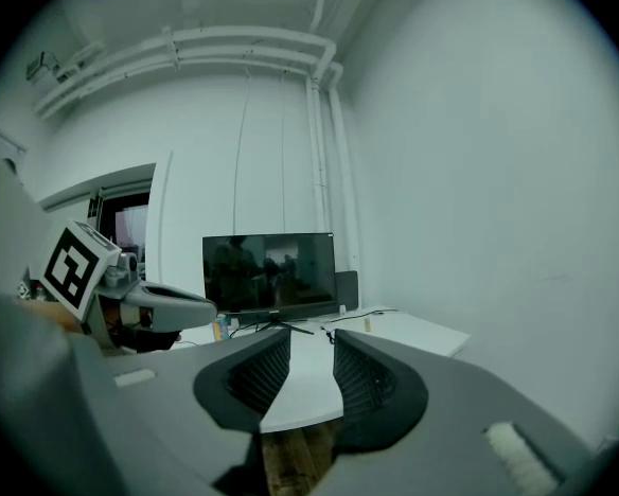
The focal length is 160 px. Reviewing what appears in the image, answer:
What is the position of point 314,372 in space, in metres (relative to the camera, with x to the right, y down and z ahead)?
(0.013, 0.373, 0.405)

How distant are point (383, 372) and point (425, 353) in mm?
24

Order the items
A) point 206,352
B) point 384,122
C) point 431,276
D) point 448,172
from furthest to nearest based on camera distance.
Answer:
point 384,122
point 431,276
point 448,172
point 206,352

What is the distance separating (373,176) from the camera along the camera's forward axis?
1.029 meters

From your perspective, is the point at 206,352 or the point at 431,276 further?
the point at 431,276

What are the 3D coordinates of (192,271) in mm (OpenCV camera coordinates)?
(-680, 135, 807)

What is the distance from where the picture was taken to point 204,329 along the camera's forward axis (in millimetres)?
699

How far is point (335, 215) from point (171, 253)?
1.053m

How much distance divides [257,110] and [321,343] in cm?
155.4

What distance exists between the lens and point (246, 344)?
78 millimetres

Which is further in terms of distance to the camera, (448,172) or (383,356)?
(448,172)

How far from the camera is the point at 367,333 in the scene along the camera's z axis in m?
0.625

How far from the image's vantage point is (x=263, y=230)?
3.071 feet

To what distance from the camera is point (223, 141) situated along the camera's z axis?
0.903 m

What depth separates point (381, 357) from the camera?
63 mm

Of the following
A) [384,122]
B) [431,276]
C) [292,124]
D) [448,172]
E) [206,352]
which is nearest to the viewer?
[206,352]

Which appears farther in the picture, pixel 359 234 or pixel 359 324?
pixel 359 234

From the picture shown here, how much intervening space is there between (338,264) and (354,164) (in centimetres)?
74.2

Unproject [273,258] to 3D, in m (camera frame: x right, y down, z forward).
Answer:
(-0.160, 0.045, 0.711)

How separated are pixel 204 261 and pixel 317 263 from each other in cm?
52.0

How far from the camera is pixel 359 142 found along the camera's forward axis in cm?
112.9

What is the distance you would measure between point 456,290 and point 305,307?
0.681m

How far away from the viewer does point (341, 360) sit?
0.094m
